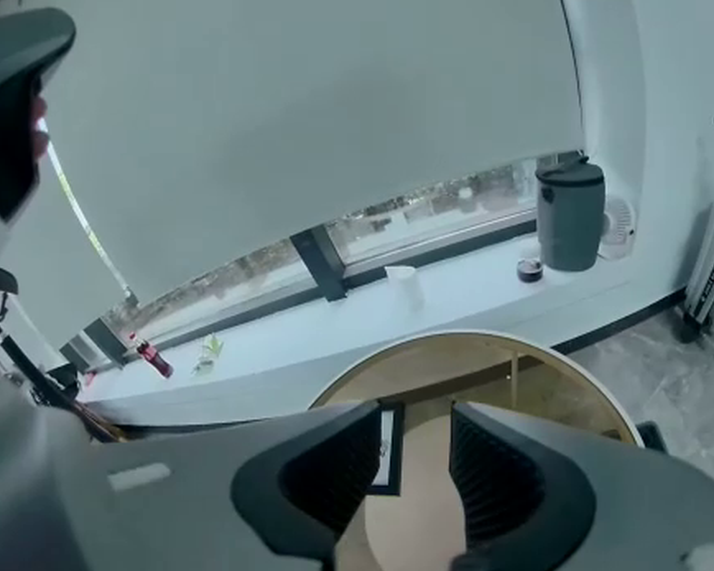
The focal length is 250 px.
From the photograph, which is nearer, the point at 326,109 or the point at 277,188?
the point at 326,109

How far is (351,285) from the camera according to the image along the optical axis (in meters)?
0.90

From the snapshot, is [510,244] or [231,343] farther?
[231,343]

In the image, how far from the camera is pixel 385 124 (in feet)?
1.70

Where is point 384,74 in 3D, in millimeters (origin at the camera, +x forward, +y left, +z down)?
(453, -38, -471)

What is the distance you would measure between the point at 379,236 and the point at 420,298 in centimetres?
33.6

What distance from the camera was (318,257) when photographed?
2.580ft

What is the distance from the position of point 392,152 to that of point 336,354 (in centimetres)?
53.8

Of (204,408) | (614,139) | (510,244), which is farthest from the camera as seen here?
(204,408)

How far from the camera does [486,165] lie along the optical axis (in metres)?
0.54

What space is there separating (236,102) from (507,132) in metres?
0.68

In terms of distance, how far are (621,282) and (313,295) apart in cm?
101.8

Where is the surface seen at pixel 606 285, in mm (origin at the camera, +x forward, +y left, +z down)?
(471, -682, 4)

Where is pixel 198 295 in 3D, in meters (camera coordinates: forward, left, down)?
(1.144, 0.766, 0.049)

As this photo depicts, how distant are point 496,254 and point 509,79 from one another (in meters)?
0.51

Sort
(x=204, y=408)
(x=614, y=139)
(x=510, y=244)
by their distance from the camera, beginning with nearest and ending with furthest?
(x=614, y=139), (x=510, y=244), (x=204, y=408)

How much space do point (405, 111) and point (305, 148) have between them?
10.05 inches

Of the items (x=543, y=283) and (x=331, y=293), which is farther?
(x=331, y=293)

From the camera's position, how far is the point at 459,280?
686 mm

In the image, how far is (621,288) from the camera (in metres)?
0.47

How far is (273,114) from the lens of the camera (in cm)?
52.5

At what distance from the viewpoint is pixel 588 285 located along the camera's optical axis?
1.578ft

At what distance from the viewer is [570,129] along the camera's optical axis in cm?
44.0
